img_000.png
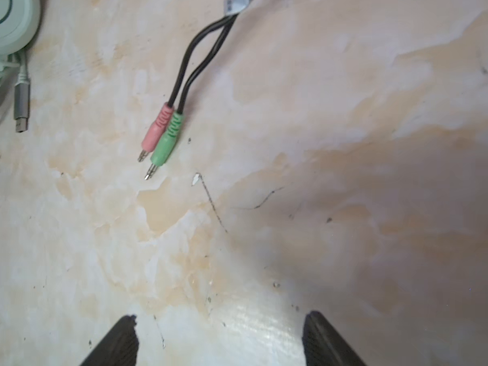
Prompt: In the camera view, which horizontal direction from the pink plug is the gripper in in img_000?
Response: Right.

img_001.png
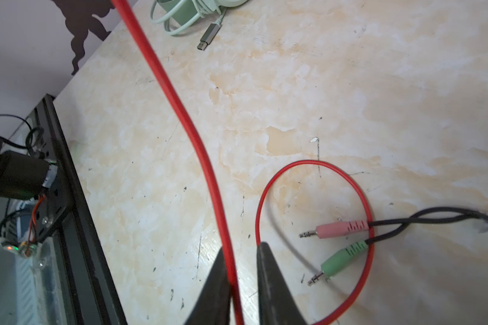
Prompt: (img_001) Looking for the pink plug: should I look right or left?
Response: Right.

